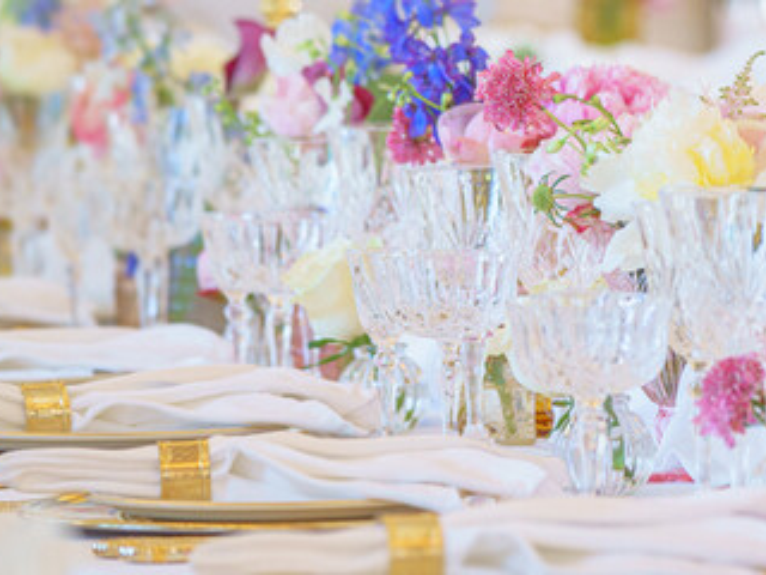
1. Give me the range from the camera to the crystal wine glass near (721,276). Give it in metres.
Approximately 1.66 m.
